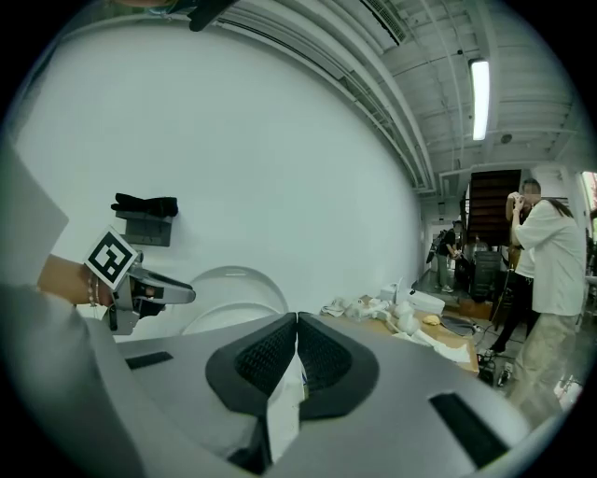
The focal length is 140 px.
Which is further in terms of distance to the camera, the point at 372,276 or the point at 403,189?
the point at 403,189

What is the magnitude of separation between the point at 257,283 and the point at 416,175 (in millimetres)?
3275

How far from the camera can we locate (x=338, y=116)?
0.955 meters

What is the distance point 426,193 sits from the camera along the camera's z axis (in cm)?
293.7

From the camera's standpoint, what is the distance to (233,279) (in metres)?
0.375

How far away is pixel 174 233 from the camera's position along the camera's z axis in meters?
0.399

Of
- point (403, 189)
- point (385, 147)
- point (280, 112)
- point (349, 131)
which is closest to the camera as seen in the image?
point (280, 112)

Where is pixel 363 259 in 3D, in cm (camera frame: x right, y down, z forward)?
(52.3, 13.9, 109.3)

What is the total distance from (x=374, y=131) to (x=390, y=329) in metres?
2.088

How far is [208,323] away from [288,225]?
1.682ft

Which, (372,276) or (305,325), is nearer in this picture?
(305,325)

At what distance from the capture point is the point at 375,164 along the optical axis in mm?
1308

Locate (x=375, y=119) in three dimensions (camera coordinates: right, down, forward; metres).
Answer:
(0.842, -1.353, 1.159)

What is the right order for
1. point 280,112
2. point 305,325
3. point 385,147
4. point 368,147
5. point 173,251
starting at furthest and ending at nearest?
1. point 385,147
2. point 368,147
3. point 280,112
4. point 173,251
5. point 305,325

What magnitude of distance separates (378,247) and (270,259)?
1115 mm

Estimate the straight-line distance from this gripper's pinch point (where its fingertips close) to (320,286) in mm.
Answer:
737

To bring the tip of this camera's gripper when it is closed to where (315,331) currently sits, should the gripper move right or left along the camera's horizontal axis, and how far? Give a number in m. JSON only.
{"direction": "right", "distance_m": 0.018}

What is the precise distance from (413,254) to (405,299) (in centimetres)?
183.1

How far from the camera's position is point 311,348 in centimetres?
8.6

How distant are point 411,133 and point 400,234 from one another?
141.1 centimetres

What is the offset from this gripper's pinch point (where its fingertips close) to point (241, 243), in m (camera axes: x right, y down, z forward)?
(-0.227, -0.048, 0.438)

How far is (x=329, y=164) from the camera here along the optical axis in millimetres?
864

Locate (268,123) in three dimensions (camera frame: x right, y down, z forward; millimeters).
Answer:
(-161, -614, 598)

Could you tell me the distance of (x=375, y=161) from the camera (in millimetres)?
1315

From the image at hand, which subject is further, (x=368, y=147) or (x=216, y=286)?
(x=368, y=147)

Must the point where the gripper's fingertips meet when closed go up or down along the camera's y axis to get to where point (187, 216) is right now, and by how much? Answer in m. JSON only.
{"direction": "up", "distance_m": 0.146}

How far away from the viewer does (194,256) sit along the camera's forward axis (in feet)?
1.441
